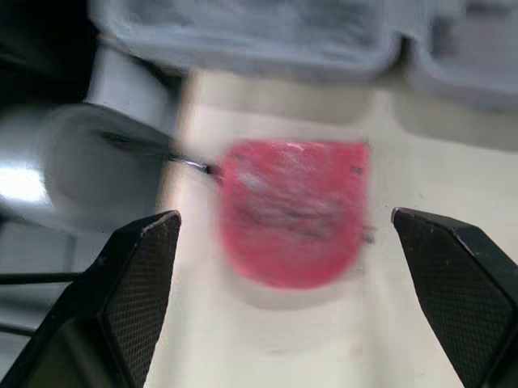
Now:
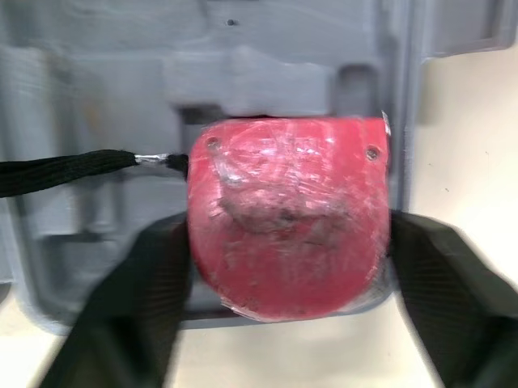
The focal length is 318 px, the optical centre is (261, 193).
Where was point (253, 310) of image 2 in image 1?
moved
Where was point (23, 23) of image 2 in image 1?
out of view
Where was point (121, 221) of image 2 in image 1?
[479, 23]
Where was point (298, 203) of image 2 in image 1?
moved
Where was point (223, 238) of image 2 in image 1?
moved
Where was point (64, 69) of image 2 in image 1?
out of view
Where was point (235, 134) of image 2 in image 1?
moved
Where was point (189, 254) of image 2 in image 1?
on the gripper
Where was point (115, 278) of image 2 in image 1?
on the gripper
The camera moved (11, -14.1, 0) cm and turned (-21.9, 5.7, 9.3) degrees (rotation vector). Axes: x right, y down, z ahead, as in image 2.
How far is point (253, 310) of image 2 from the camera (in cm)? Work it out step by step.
Same point in image 1: it moved, so can't triangulate
Depth ≈ 8.5 cm
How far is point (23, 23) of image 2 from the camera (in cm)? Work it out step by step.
Same point in image 1: out of view, so can't triangulate
Depth ≈ 8.8 cm
